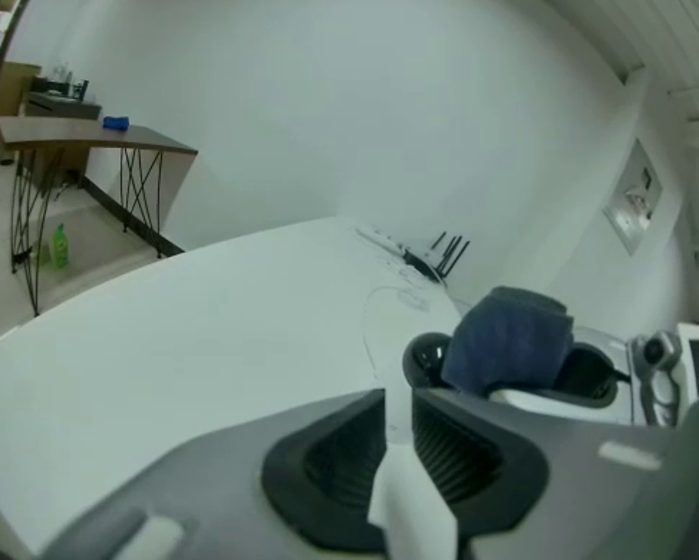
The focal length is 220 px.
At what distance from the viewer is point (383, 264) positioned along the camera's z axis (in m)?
0.71

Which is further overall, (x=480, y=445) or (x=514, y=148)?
(x=514, y=148)

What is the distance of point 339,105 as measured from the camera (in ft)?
2.91

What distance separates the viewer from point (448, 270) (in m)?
0.87

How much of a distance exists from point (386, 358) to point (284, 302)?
169mm

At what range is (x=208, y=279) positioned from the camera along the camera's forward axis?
0.27m

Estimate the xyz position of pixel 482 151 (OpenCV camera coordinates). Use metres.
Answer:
(0.623, -0.639, 0.829)

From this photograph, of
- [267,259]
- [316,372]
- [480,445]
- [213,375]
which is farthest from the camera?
[267,259]

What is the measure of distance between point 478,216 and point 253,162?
1.20 metres

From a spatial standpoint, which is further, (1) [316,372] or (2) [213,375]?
(1) [316,372]

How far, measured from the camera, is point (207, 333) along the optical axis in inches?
8.13

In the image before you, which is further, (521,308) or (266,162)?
(266,162)

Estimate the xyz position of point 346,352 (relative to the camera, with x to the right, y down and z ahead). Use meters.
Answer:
(-0.005, 0.096, 0.278)

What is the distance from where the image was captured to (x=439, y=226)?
1.00 m

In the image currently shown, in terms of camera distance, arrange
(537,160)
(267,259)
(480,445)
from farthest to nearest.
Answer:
(537,160), (267,259), (480,445)

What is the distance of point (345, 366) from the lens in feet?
0.83

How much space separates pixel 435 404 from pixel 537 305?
3.40 inches

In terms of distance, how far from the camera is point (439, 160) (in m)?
0.89

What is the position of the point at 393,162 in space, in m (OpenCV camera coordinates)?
(0.197, -0.564, 0.944)

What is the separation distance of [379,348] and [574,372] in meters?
0.25

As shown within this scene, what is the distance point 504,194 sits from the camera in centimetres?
87.0

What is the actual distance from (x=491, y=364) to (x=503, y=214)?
44.01 inches

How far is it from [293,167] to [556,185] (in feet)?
4.57
